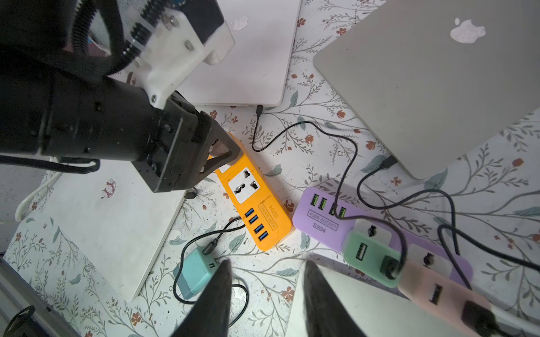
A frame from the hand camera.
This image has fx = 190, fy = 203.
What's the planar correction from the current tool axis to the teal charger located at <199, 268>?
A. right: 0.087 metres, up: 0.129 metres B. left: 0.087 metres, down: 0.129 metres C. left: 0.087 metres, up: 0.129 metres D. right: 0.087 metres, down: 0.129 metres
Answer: B.
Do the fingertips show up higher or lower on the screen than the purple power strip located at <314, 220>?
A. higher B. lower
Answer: B.
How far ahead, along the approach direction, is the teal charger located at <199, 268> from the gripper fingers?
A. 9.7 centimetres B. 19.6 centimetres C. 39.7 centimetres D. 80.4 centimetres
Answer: A.
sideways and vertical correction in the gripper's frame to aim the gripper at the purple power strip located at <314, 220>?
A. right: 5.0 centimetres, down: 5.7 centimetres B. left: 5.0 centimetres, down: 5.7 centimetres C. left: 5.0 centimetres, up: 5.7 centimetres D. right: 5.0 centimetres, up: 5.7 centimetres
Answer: A.
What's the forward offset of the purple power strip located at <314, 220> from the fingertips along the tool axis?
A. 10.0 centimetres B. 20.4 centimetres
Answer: A.
